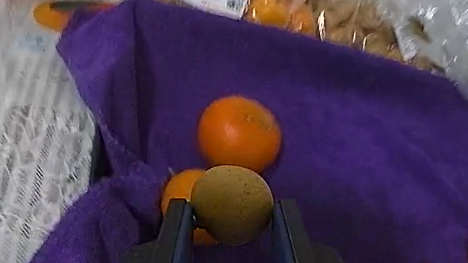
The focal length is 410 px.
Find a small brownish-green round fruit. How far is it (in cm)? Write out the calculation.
Location: (231, 199)
Endpoints: (202, 176), (263, 230)
Size in the image = √((263 − 202)² + (230 − 176)²) = 81 px
Actual size ≈ 2.5 cm
Distance = focal length × actual size ÷ size in the image = 410 × 2.5 ÷ 81 = 12.7 cm
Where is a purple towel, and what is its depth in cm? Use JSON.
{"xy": [384, 156], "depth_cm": 26.0}
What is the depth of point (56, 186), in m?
0.17
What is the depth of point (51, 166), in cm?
18.1
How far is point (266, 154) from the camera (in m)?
0.20
